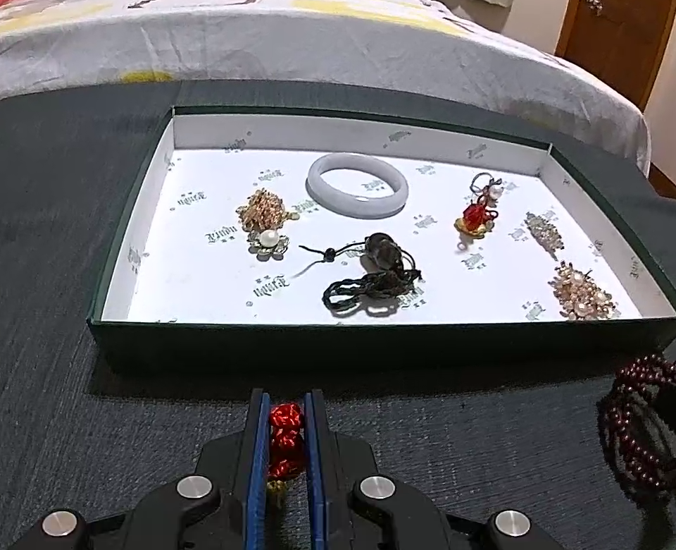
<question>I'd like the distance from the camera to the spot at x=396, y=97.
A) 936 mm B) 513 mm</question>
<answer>B</answer>
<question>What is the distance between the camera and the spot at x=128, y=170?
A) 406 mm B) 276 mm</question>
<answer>B</answer>
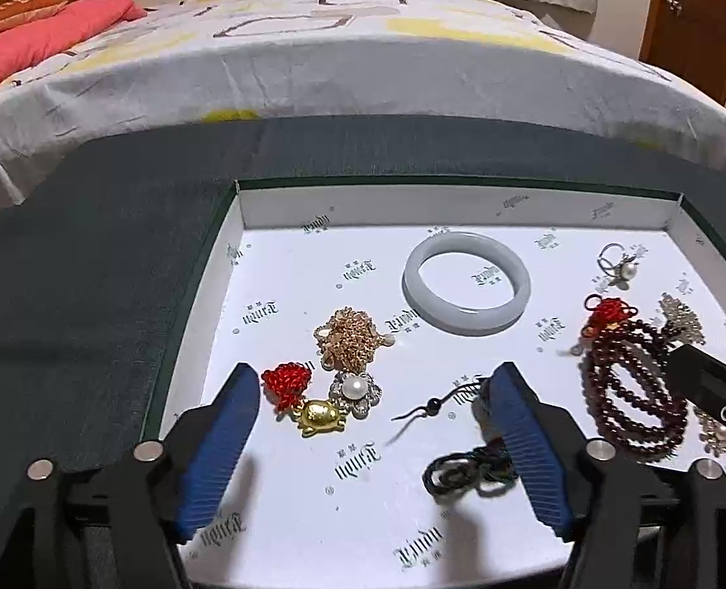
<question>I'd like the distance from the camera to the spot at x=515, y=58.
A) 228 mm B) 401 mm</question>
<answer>B</answer>
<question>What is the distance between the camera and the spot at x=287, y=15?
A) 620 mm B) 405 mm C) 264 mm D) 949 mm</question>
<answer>A</answer>
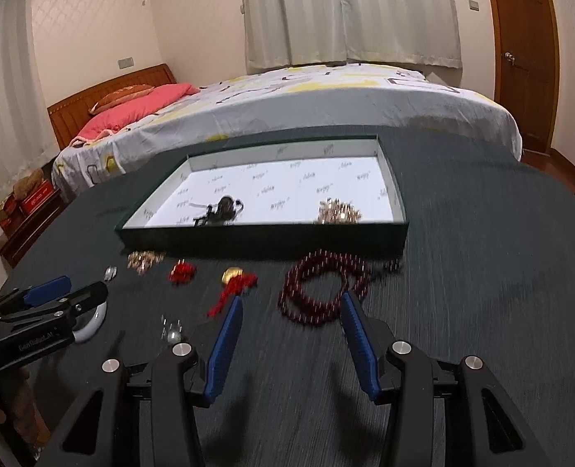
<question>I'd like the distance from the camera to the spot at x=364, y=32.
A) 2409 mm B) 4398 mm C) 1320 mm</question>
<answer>C</answer>
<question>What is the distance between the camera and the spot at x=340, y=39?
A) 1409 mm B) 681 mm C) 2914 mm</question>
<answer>A</answer>
